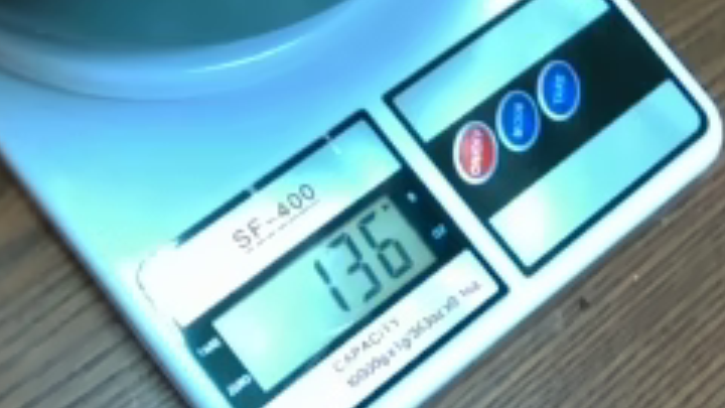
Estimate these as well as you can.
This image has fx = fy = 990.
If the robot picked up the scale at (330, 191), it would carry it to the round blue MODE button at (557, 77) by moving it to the right in the frame.
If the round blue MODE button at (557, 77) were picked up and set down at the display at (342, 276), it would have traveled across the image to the left.
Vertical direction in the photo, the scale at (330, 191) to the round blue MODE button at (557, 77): up.
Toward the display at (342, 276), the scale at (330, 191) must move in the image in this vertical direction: down.
